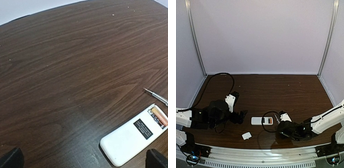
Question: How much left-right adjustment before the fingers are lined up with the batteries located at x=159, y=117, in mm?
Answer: It comes to 139 mm right.

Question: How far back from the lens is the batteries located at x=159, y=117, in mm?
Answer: Depth: 252 mm.

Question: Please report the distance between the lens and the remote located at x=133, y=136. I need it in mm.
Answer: Estimated at 227 mm.

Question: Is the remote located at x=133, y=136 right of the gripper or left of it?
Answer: I'm going with right.

